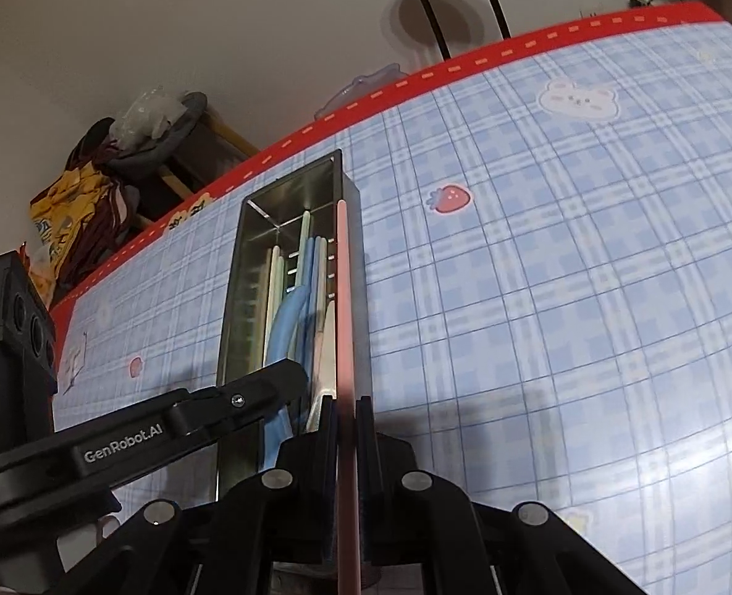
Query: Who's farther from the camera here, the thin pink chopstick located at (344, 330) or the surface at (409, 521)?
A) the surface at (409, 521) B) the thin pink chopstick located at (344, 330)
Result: B) the thin pink chopstick located at (344, 330)
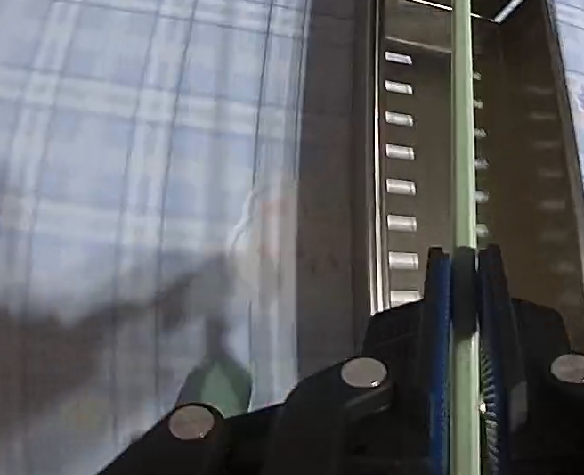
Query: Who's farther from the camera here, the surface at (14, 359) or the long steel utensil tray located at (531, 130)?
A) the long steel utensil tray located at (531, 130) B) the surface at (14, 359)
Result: A) the long steel utensil tray located at (531, 130)
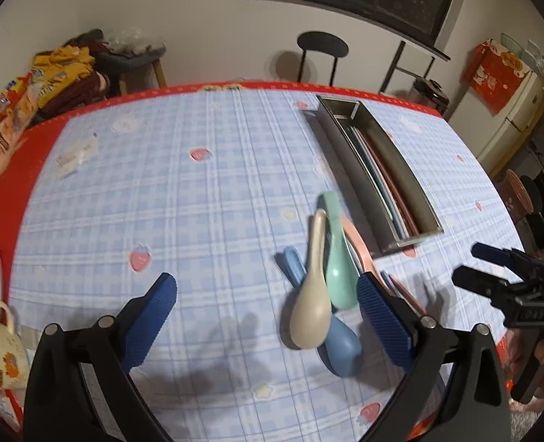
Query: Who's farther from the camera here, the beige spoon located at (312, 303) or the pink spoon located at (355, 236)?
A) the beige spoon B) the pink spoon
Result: B) the pink spoon
